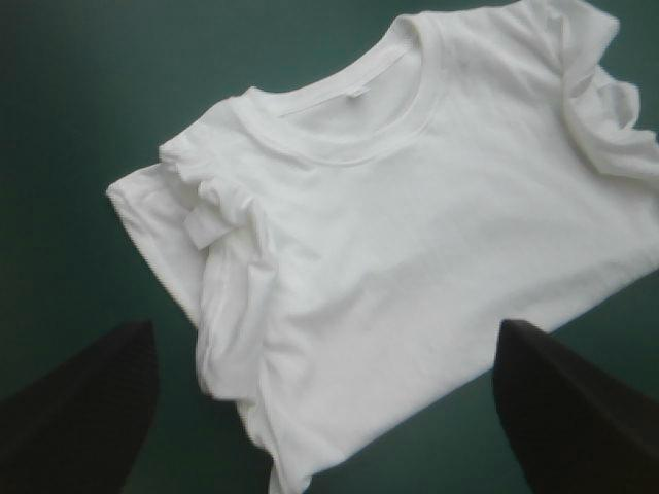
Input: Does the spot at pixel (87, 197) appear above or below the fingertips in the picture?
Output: Above
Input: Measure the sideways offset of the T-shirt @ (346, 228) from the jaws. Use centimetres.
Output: Right 1.7 cm
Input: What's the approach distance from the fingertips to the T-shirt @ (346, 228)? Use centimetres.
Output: 26.8 cm
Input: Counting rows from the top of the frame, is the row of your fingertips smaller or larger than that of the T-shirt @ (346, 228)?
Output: Larger
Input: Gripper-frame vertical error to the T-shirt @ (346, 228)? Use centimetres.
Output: Down 7.4 cm
